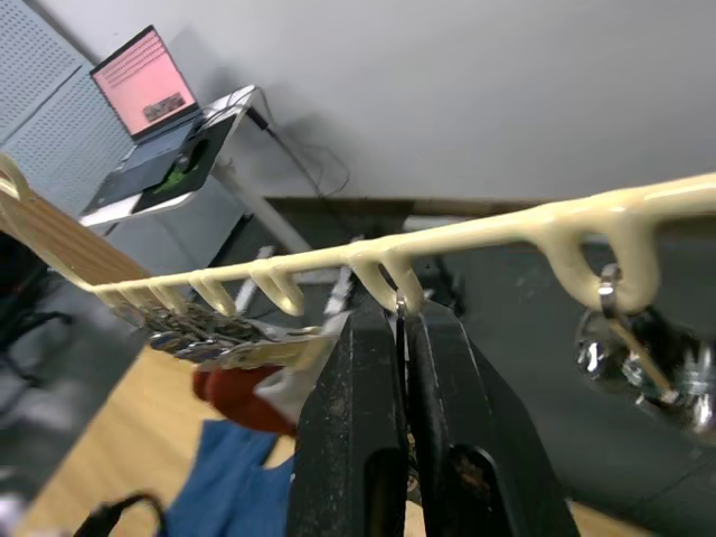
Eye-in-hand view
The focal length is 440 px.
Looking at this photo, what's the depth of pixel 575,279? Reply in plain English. That's 6.9 centimetres.
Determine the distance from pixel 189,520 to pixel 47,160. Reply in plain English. Straight line: 144.6 centimetres.
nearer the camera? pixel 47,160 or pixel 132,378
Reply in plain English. The closer one is pixel 132,378.
